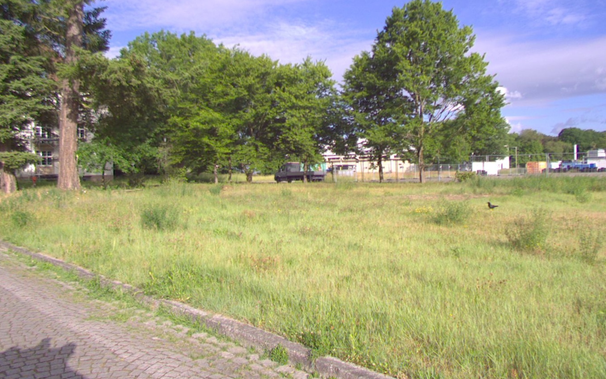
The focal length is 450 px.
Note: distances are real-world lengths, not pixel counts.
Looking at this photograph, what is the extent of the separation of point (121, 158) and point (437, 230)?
745 inches

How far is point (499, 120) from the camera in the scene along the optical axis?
25752 millimetres

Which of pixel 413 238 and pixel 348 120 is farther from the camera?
pixel 348 120

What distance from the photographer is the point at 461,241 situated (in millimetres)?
8808

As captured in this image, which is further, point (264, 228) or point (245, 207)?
point (245, 207)

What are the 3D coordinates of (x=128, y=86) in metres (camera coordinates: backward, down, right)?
(-20.88, -4.73, -8.24)

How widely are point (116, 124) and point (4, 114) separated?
18.5 feet

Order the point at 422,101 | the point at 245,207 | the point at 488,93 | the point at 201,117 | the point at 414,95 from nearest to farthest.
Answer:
1. the point at 245,207
2. the point at 488,93
3. the point at 422,101
4. the point at 414,95
5. the point at 201,117

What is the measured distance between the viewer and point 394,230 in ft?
33.7

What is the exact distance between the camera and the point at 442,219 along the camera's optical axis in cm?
1162

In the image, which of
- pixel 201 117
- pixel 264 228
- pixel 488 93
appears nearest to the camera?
pixel 264 228

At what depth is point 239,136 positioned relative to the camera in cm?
4080

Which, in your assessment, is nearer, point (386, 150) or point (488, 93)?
point (488, 93)

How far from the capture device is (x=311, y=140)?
34.9 metres

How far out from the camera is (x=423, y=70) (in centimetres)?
2471

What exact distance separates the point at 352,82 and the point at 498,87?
941 cm

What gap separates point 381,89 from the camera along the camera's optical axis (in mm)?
27328

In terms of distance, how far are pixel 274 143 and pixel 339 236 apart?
96.2 feet

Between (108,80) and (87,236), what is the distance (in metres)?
12.1

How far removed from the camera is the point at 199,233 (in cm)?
993

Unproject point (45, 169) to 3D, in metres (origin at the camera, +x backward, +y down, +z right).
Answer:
(-54.63, -2.39, -31.46)

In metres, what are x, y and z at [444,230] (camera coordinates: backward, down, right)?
(-9.08, 0.81, 2.87)

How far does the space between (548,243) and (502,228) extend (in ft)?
10.6
